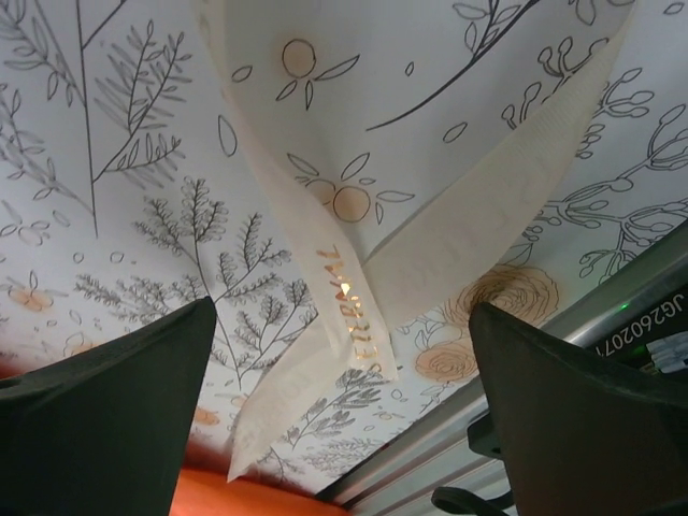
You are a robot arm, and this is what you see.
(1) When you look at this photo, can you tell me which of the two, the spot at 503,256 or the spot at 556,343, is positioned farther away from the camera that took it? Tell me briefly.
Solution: That would be the spot at 503,256.
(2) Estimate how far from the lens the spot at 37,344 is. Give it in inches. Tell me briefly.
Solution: Close to 8 in.
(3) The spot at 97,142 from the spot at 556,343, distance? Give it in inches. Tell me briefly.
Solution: Straight line: 5 in.
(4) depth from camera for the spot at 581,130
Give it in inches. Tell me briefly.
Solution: It's about 4 in away.
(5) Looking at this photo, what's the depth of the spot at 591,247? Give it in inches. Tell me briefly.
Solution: I'd say 5 in.
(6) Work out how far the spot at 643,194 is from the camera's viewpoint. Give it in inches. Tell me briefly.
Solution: About 4 in from the camera.
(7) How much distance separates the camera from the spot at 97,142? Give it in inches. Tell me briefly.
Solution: Its depth is about 5 in.
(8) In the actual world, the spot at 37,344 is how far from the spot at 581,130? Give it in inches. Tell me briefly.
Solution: 9 in or so.
